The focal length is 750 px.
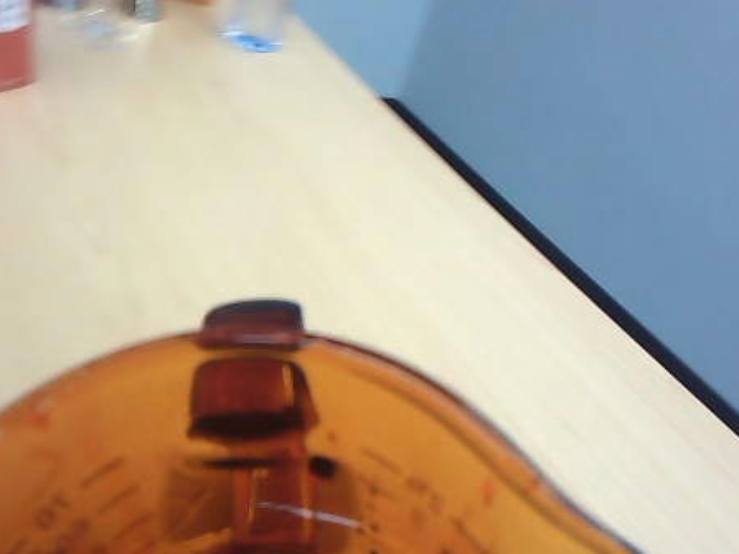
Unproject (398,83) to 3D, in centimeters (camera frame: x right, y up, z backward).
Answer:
(10.2, 68.8, -267.8)

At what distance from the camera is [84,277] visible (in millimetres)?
497

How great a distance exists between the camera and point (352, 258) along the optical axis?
1.967 feet

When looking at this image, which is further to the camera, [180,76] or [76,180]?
[180,76]

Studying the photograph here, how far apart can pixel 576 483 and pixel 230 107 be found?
0.480 metres

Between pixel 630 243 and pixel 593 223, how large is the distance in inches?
5.15

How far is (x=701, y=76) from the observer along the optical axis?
1.679 metres

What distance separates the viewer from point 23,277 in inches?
18.93

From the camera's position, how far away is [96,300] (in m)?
0.483

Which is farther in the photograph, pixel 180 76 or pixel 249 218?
pixel 180 76

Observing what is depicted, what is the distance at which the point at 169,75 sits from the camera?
758mm

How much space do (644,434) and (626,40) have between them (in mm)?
1552

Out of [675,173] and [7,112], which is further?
[675,173]

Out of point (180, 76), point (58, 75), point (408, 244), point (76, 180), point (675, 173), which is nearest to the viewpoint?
point (76, 180)

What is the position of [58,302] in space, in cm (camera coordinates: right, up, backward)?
(-19.8, -1.6, -47.3)

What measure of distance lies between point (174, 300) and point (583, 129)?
1.670 meters

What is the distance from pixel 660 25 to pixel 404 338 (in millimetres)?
1524

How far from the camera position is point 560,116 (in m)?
2.043

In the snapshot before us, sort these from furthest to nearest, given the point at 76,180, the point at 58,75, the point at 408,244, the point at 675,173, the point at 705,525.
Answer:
the point at 675,173, the point at 58,75, the point at 408,244, the point at 76,180, the point at 705,525

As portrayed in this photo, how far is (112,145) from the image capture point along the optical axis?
62.9cm

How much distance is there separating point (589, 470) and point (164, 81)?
0.534 metres

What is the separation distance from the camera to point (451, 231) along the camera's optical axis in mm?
674

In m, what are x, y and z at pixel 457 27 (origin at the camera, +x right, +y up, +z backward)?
(0.279, 0.792, -2.403)
